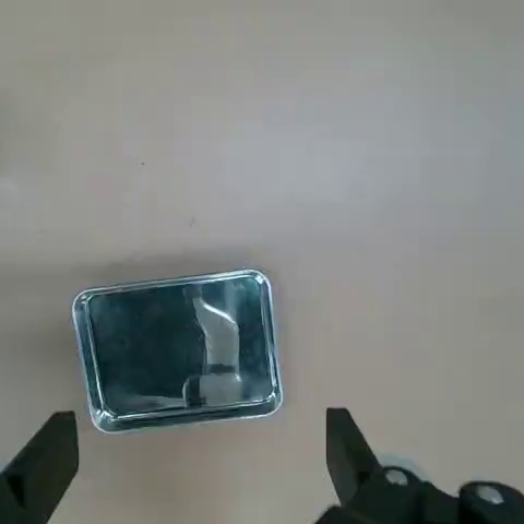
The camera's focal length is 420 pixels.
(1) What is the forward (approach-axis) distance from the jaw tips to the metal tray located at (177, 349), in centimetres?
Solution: Close to 41.6 centimetres.
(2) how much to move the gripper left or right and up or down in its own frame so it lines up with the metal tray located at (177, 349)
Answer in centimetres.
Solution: It's 6.3 centimetres left and 11.3 centimetres down.
